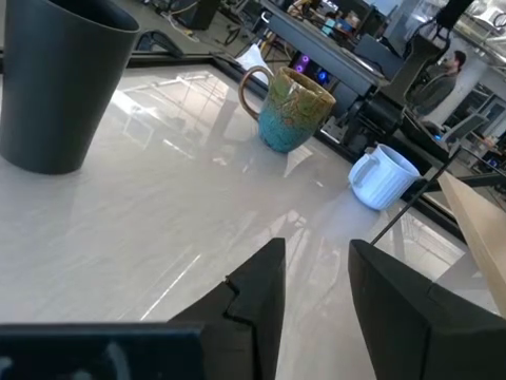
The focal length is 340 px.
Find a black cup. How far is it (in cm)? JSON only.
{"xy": [70, 36], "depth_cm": 21.2}
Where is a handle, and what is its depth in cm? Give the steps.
Position in the image: (358, 173)
Edge pixels: (352, 182), (373, 156)
Apparent size = √((373 - 352)² + (182 - 156)²) = 33 px
True size ≈ 5.7 cm
Depth = focal length · true size / apparent size = 340 · 5.7 / 33 = 58.7 cm
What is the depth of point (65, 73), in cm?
22.7
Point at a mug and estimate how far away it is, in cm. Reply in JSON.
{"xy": [297, 106], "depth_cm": 51.0}
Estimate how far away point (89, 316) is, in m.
0.215
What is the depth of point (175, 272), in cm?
27.5
